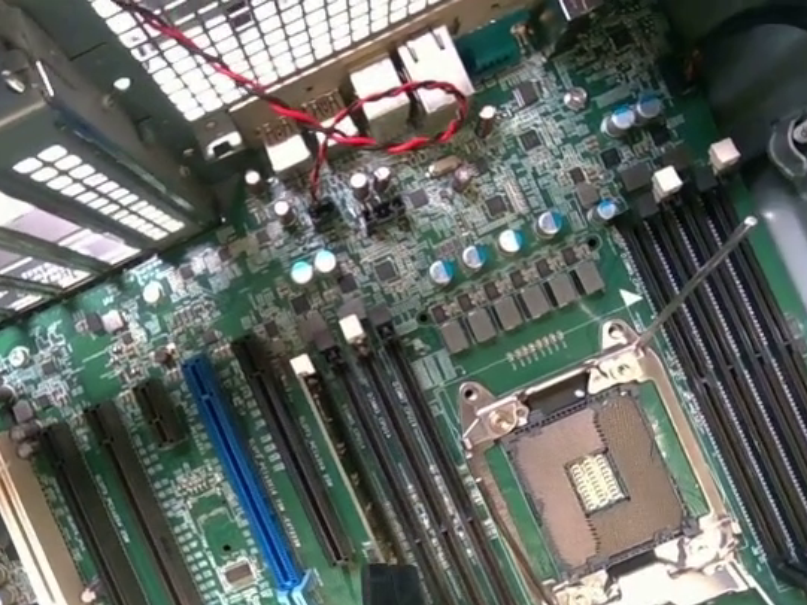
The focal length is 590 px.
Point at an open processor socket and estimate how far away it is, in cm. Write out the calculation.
Location: (600, 485)
Edge pixels: (503, 533), (697, 444)
Span in the image = √((697 - 503)² + (533 - 444)²) = 213 px
Actual span ≈ 7.6 cm
Depth = focal length · actual span / span in the image = 590 · 7.6 / 213 = 21.1 cm
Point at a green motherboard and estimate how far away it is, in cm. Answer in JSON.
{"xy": [525, 328], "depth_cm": 21.4}
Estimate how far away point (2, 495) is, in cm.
21.2
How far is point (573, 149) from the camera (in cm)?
21.2
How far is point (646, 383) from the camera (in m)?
0.210
